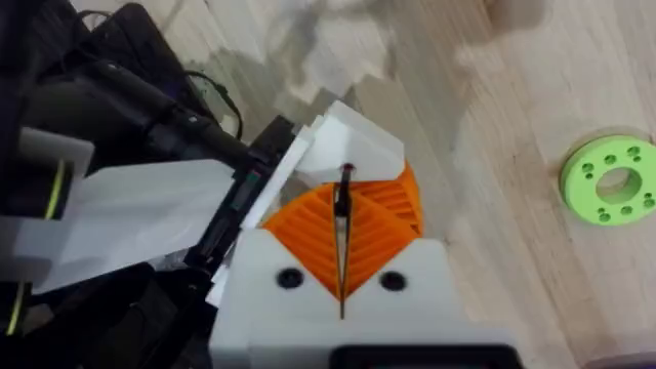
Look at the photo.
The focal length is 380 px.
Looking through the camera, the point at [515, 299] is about 44 cm away.
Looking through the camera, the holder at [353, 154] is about 21 cm away.
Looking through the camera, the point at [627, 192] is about 36 cm away.
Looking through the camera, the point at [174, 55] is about 39 cm away.
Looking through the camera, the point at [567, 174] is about 36 cm away.
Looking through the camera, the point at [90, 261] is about 17 cm away.
